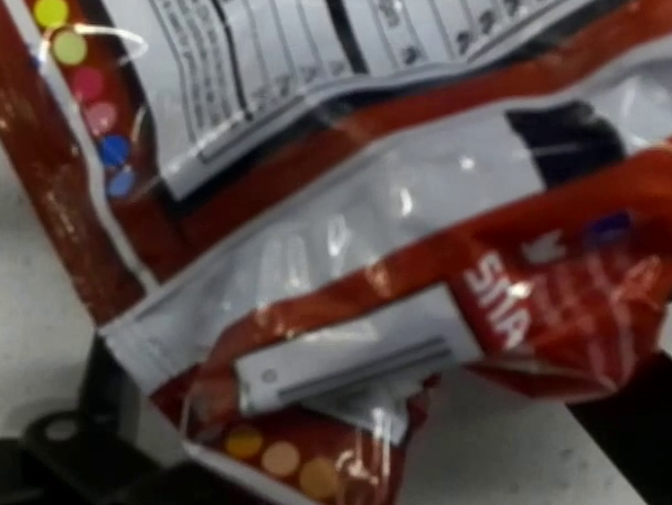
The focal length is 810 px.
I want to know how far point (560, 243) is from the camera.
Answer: 0.11 meters
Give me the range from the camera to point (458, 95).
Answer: 0.11 meters
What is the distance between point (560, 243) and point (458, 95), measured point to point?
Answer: 0.02 meters
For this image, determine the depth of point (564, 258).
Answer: 0.11 meters
